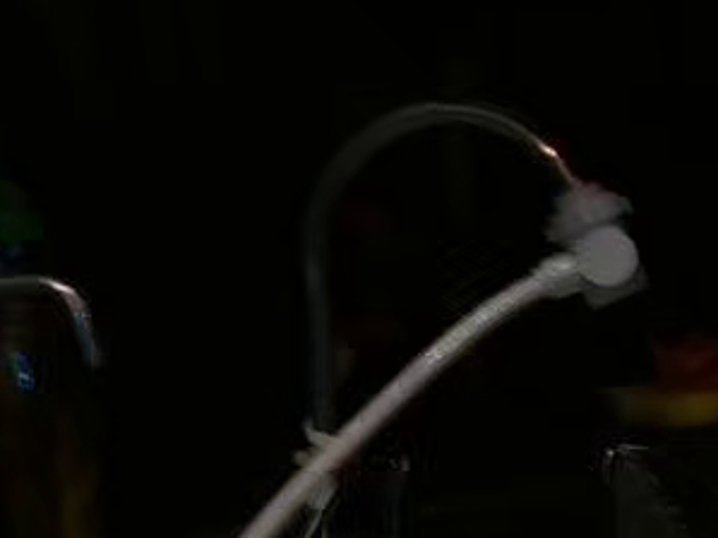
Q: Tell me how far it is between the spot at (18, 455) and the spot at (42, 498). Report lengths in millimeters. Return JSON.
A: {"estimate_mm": 27}
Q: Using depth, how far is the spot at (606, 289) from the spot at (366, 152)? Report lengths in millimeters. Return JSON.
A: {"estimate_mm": 152}
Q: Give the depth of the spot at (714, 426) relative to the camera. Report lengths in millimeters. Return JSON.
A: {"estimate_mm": 597}
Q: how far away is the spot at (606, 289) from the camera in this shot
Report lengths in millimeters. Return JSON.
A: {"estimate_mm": 487}
